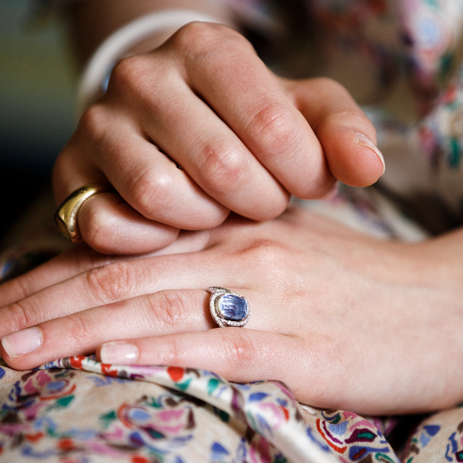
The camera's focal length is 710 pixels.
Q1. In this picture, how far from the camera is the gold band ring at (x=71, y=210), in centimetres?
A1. I'd say 22.9 centimetres.

